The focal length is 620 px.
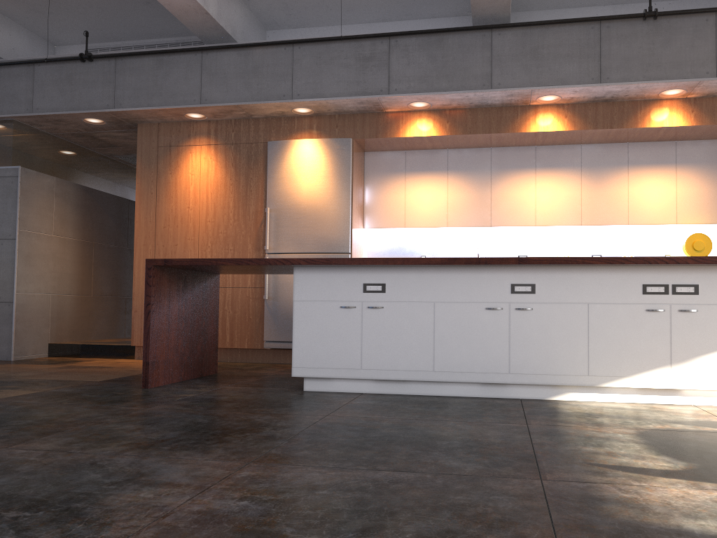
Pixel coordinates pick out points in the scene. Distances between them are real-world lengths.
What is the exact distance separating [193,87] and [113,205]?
2826 mm

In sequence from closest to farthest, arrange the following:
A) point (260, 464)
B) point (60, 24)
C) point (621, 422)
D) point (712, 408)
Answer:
point (260, 464)
point (621, 422)
point (712, 408)
point (60, 24)

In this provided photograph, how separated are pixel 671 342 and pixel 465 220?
3.27 meters

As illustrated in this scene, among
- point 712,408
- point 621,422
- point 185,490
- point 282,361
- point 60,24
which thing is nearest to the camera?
point 185,490

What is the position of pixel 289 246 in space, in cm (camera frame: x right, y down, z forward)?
(-103, -39, 670)

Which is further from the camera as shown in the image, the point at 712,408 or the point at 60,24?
the point at 60,24

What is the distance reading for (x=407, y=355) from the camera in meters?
4.36

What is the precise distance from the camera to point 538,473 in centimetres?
231

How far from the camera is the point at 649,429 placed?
10.4 feet

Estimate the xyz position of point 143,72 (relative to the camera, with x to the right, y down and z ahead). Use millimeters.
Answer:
(-2581, -2247, 6635)

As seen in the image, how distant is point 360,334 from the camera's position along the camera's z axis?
4426 mm

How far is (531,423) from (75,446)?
7.28ft

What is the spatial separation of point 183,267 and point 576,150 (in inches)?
172

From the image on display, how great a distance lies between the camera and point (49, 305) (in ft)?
24.0

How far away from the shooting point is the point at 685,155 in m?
6.59

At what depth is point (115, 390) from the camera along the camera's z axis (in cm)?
445

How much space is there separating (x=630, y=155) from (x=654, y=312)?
3.17 metres

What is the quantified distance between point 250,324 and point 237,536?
5.30 meters

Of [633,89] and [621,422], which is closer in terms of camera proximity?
[621,422]

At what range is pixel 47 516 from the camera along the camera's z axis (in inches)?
69.6

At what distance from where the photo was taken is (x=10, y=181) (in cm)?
687

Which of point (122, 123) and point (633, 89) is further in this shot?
point (122, 123)

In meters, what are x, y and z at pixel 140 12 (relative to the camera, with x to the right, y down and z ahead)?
(-2.80, -3.09, 7.09)
